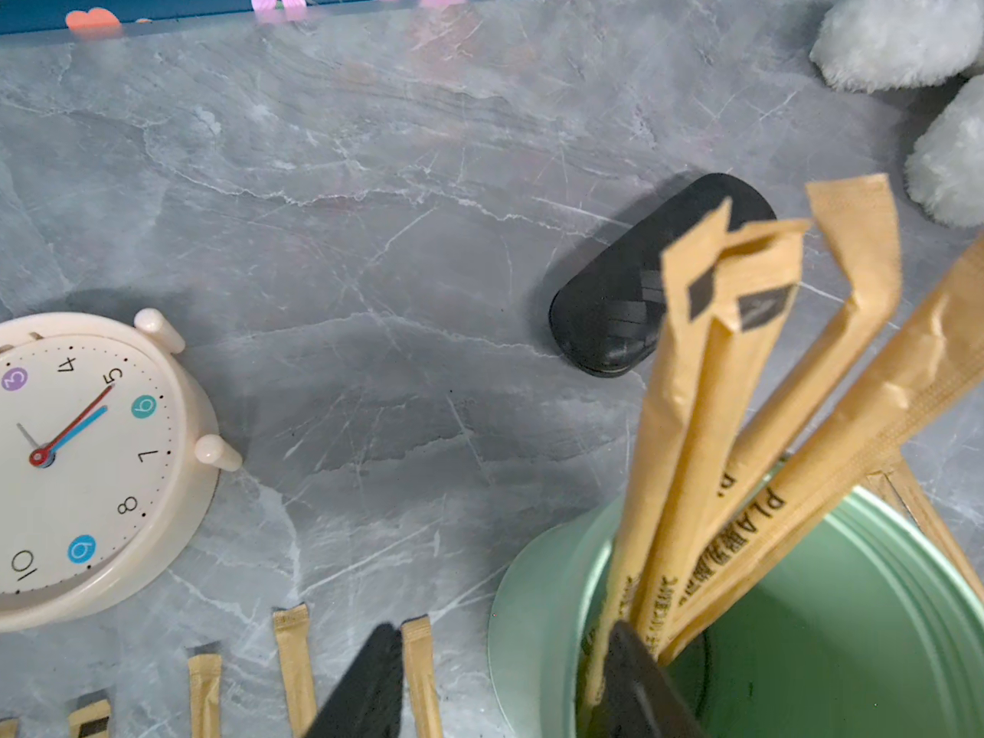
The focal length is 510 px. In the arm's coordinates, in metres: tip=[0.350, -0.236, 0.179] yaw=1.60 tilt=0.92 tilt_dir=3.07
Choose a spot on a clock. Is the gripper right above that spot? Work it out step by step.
Clock: pixel (30, 466)
Where the gripper would land: (467, 629)
Gap right in the image ≈ -0.188 m
Gap up in the image ≈ 0.061 m
Image right, in the arm's axes = (cos(yaw), sin(yaw)) = (cos(1.60), sin(1.60)) = (-0.029, 1.000)
Image up, in the arm's axes = (-sin(yaw), cos(yaw)) = (-1.000, -0.029)
Move = gap right · image right + gap up · image up = -0.188 · (-0.029, 1.000) + 0.061 · (-1.000, -0.029) = (-0.056, -0.190) m
Target = tip + move = (0.350, -0.236) + (-0.056, -0.190) = (0.294, -0.426) m
Distance to move = √((-0.056)² + (-0.190)²) = 0.198 m
Lined up (within 0.02 m)? 0.198 ≥ 0.02, so no
